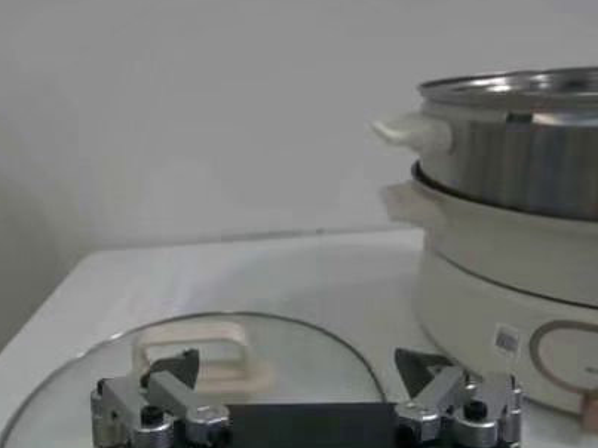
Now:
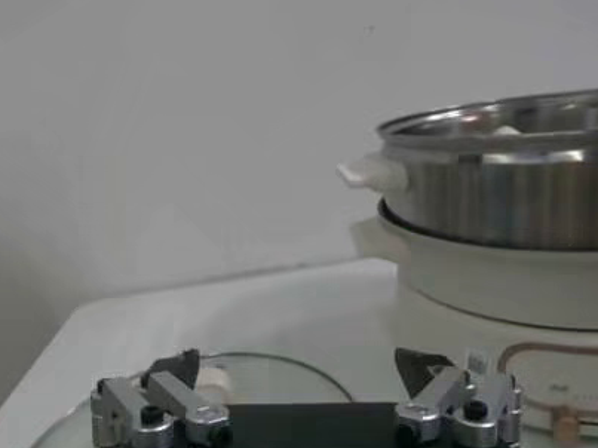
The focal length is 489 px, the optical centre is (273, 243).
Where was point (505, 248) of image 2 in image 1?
[554, 218]
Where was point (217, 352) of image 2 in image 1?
[231, 310]
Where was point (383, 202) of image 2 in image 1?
[418, 166]
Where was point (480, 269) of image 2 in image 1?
[522, 239]
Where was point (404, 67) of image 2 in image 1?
[444, 31]
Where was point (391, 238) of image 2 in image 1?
[425, 202]
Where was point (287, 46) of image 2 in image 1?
out of view
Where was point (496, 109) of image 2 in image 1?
[545, 78]
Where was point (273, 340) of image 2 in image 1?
[287, 303]
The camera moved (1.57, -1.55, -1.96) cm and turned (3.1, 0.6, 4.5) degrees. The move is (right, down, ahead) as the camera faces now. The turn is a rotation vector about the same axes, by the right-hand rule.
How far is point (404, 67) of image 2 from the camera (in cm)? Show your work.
In image 1: (444, 31)
Lens distortion: small
With the camera's turn undone = (444, 31) rotated by (-3.1, -0.6, -4.5) degrees = (419, 50)
Parallax in y = 50 - 67 = -17 px
Pixels from centre = 50 - 243 = -193 px
Depth = (focal length × move down - pixels from centre × move ahead) / parallax = (489 × (-1.55) - (-193) × (-1.96)) / (-17) = (-757.95 - 378.28) / (-17) = -1136.23 / (-17) = 66.8 cm
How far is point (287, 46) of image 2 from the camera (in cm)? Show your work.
In image 1: out of view, so can't triangulate
Depth by eye ≈ 64.7 cm
